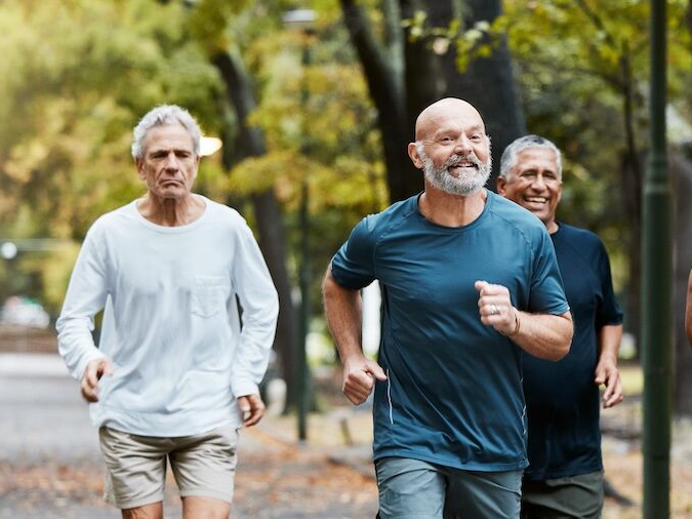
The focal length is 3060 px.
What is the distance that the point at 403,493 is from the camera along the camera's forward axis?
8.93 meters

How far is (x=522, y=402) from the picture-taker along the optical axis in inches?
362

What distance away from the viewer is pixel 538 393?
1099 cm

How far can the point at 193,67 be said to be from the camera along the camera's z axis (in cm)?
5259

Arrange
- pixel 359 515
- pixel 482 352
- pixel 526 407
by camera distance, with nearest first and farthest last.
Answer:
1. pixel 482 352
2. pixel 526 407
3. pixel 359 515

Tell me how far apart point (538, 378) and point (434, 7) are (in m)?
13.6

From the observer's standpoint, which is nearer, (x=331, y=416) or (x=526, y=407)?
(x=526, y=407)

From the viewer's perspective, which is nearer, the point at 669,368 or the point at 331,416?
the point at 669,368

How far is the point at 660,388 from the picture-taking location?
17522 millimetres

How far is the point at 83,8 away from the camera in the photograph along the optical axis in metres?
49.0

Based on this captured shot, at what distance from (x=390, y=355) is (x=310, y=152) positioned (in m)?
36.3

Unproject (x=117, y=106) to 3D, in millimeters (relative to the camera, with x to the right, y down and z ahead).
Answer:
(-4060, -2722, 54399)

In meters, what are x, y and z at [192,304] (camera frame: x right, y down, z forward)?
(-0.54, 0.16, 10.69)

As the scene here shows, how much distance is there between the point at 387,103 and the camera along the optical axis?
96.5 feet

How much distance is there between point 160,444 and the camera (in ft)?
35.1

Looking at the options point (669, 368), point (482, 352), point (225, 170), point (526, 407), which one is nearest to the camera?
point (482, 352)

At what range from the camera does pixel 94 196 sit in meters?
66.8

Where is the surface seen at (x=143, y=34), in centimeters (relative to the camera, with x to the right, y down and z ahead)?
(-354, -393, 5346)

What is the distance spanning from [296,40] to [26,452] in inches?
382

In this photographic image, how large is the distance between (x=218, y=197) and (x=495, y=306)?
51.8 meters

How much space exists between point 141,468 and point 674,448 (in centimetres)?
2599

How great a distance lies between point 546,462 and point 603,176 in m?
45.9

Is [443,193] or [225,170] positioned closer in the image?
[443,193]
